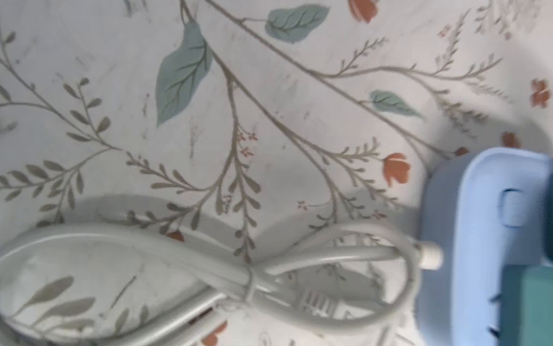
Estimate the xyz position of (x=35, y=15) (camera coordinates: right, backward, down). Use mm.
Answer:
(-79, -147, -49)

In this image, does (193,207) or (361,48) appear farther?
(361,48)

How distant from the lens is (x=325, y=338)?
0.148 meters

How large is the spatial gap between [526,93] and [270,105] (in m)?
0.148

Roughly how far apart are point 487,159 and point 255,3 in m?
0.117

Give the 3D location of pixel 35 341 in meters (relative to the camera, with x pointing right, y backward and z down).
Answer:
(-0.078, -0.132, 0.053)

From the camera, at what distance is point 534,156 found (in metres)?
0.149

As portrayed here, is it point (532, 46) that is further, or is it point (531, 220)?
point (532, 46)

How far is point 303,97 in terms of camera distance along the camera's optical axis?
0.532 feet

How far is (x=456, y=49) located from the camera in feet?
0.601

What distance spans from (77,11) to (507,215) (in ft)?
0.600

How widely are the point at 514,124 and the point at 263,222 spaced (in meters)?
0.150

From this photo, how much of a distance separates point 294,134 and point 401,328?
97 mm

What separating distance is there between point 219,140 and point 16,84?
0.215 ft

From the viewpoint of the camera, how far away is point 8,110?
141mm

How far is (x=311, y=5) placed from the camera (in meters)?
0.169

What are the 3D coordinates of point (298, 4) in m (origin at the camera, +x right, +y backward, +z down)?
(0.011, -0.168, -0.068)

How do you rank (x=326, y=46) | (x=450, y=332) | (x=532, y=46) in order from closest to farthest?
1. (x=450, y=332)
2. (x=326, y=46)
3. (x=532, y=46)

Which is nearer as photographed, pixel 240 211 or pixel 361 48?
pixel 240 211

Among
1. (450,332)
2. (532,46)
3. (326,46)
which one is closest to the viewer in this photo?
(450,332)

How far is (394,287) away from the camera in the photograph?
158mm

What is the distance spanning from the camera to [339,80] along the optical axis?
0.547 ft

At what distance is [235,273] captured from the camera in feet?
0.439
